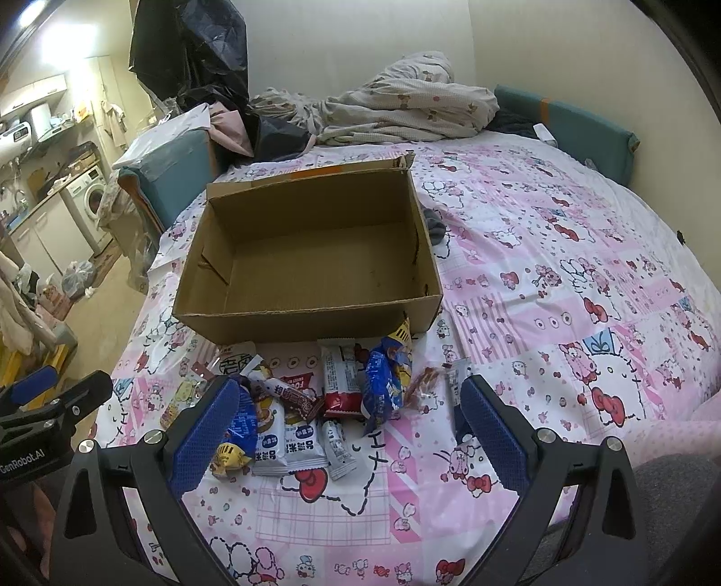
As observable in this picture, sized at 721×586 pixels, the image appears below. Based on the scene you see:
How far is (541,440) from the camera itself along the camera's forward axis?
0.060 metres

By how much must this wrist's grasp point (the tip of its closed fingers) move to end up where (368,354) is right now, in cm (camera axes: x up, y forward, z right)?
(-2.6, 18.4, 2.1)

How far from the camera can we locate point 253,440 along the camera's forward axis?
0.742ft

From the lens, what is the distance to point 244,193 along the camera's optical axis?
0.337 m

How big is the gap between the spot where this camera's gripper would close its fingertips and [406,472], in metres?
0.148

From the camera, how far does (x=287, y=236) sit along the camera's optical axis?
1.361 feet

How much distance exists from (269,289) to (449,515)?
13.61 inches

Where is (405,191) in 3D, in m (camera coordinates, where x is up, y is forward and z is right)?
(0.141, 0.337, 0.073)

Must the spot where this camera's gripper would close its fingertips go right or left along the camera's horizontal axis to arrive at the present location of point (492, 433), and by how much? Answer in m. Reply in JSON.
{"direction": "right", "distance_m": 0.047}

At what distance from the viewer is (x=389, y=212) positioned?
38.0cm

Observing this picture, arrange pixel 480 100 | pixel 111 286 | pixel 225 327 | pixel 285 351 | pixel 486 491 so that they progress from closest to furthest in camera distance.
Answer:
pixel 486 491 < pixel 225 327 < pixel 285 351 < pixel 480 100 < pixel 111 286

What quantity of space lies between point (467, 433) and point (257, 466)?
20.0 centimetres

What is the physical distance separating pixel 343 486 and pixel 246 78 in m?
1.390

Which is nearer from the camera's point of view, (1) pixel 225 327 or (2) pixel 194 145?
(1) pixel 225 327

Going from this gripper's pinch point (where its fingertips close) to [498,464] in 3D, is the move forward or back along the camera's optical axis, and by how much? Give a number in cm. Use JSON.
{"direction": "back", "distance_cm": 6.0}

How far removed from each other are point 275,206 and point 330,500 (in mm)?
358

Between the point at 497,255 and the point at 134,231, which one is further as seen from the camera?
the point at 134,231

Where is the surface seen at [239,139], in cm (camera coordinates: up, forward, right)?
(61.6, 88.0, -42.4)

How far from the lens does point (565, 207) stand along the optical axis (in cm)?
46.6

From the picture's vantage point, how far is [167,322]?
378mm

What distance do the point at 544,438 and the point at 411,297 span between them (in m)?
0.290

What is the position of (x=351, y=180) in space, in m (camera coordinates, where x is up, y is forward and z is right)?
(0.152, 0.332, 0.002)

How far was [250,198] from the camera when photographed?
13.62 inches

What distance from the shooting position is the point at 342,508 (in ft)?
0.623

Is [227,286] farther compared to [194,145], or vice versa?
[194,145]

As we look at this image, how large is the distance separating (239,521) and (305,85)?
187.4 cm

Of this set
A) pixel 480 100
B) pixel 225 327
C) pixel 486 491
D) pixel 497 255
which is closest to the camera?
pixel 486 491
